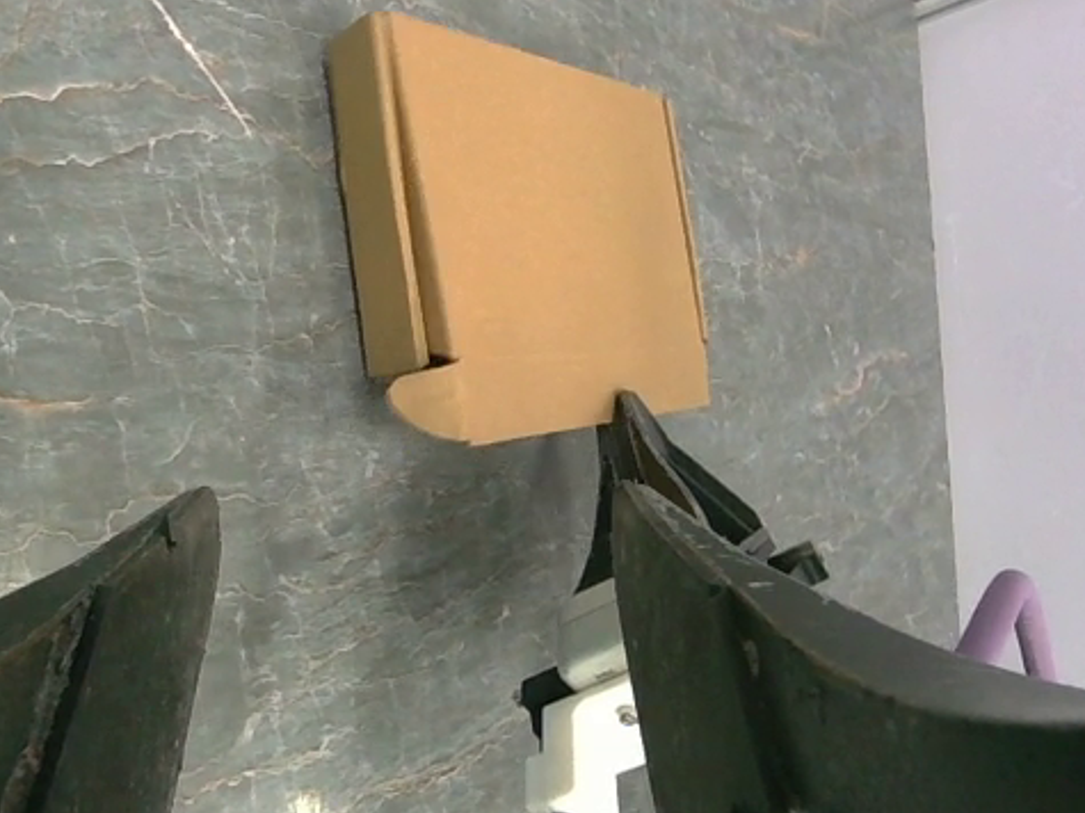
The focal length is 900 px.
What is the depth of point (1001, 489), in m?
0.762
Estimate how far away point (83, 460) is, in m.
0.267
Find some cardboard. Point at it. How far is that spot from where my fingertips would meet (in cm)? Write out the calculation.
Where the fingertips would meet: at (410, 514), depth ≈ 14.9 cm
Cardboard: at (510, 179), depth ≈ 35.7 cm
Ahead = object depth - fingertip depth = 35.7 - 14.9 = 20.8 cm
Right of the fingertips ≈ 3.6 cm
Down from the fingertips ≈ -10.6 cm
Straight-line distance = √(ahead² + right² + down²) = √(20.8² + 3.6² + (-10.6)²) = 23.6 cm
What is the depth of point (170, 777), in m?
0.123
